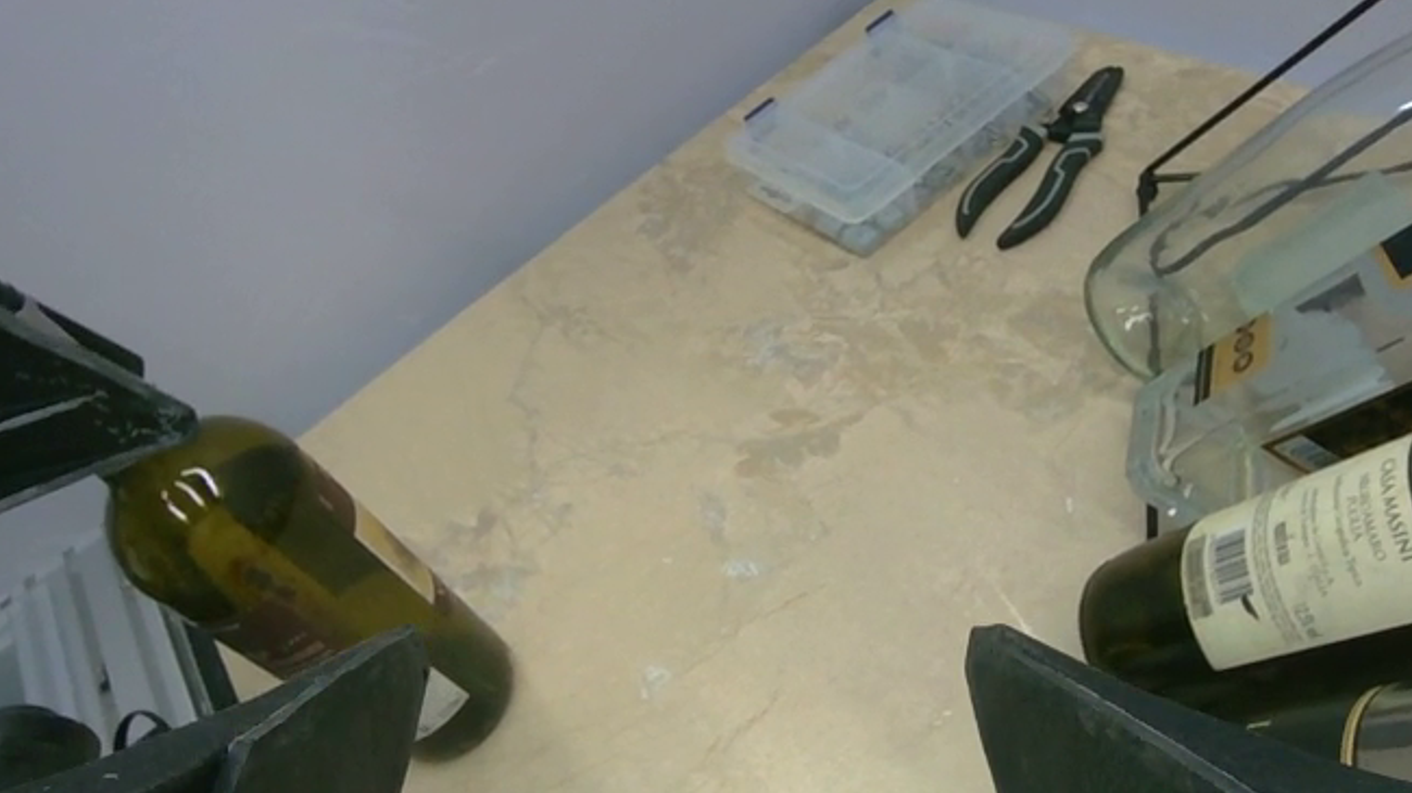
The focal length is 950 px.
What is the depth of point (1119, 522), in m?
0.431
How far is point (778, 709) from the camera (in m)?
0.426
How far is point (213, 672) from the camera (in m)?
0.546
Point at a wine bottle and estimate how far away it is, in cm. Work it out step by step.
Position in the image: (242, 533)
Edges: (261, 665), (362, 507)
Apparent size = √((362 − 261)² + (665 − 507)²) = 188 px
Physical size ≈ 6.9 cm
Distance = focal length × physical size / apparent size = 950 × 6.9 / 188 = 34.9 cm
